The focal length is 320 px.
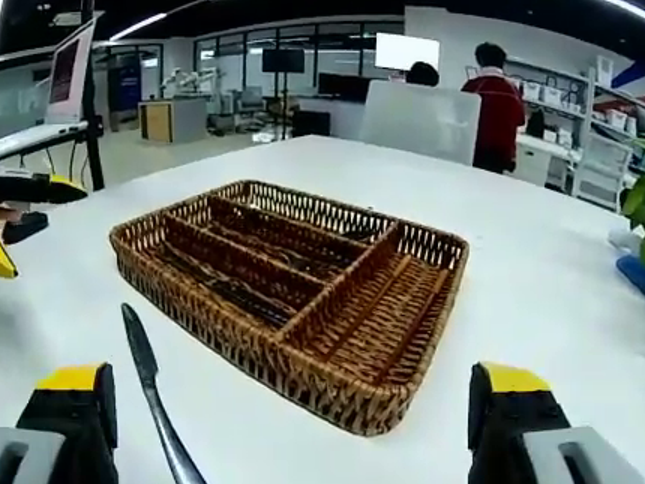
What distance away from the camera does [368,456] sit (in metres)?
0.175

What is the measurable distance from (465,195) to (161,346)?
67.0cm

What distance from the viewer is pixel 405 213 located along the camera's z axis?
54.0 centimetres

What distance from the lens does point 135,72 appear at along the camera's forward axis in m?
4.613

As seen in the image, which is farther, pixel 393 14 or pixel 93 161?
pixel 393 14

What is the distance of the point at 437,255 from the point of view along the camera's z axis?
14.71 inches

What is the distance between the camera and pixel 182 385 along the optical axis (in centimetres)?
20.9

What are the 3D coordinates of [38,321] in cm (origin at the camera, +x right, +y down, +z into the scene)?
(-29.4, 8.8, 22.6)

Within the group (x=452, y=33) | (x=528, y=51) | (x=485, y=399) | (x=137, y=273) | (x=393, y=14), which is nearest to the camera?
(x=485, y=399)

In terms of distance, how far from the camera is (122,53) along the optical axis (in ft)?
14.225

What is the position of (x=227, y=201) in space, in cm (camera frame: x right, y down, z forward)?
(-13.0, -5.6, 42.1)

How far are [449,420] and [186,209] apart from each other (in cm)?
39.5

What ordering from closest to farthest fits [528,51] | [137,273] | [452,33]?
[137,273] → [528,51] → [452,33]

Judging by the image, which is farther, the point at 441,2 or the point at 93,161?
the point at 441,2

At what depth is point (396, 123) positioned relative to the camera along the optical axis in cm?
109.5

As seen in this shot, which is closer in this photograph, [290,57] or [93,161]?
[93,161]

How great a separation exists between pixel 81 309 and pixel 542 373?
46.9 centimetres

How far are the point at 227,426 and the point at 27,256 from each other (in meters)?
0.408

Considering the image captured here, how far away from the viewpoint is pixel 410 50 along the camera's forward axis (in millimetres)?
2380

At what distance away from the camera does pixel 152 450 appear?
156 mm

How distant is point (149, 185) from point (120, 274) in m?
0.351

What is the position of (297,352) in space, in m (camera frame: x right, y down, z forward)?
(-0.014, 0.070, 0.192)

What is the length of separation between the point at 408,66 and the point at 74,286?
2.896m
